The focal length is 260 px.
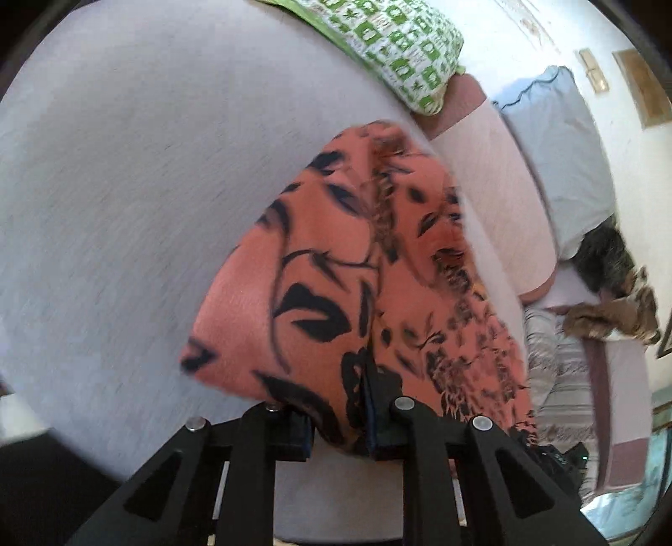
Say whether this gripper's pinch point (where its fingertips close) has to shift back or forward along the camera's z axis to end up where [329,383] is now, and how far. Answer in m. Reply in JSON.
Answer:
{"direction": "back", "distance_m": 0.038}

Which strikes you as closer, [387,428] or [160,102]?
[387,428]

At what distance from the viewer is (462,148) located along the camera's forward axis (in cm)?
52.3

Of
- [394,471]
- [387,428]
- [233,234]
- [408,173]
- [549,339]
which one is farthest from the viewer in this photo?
[549,339]

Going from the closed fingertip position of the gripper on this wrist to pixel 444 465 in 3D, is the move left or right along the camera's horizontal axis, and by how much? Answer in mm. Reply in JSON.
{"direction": "right", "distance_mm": 29}

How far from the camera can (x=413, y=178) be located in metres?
0.209

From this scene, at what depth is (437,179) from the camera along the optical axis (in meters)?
0.209

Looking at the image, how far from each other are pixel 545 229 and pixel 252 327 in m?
0.942

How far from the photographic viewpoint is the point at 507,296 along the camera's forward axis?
2.029ft

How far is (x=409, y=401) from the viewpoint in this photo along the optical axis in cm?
8.1

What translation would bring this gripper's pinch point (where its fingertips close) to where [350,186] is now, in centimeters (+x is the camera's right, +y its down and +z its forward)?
(0.8, -9.2, 0.9)

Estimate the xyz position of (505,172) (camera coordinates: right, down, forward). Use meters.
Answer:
(0.460, -0.310, 0.539)

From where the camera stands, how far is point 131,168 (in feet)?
0.331

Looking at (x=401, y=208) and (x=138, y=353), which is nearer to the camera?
(x=138, y=353)

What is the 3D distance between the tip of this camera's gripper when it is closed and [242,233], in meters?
0.087

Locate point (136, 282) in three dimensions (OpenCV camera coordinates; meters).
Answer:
(-0.096, -0.003, 0.097)

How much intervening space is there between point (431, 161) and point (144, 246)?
236 millimetres

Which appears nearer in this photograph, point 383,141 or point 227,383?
point 227,383

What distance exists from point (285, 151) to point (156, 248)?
0.413 ft

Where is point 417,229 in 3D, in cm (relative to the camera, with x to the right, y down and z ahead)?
(7.3, -5.2, 22.0)

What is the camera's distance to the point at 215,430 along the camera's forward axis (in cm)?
7.0

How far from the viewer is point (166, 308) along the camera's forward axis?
4.15 inches

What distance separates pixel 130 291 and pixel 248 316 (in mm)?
67

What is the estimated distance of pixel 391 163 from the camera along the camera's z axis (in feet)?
0.669

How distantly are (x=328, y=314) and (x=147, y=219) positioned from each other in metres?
0.107

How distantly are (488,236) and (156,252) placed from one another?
30.89 inches

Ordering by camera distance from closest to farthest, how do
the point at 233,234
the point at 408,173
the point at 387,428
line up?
the point at 387,428
the point at 233,234
the point at 408,173
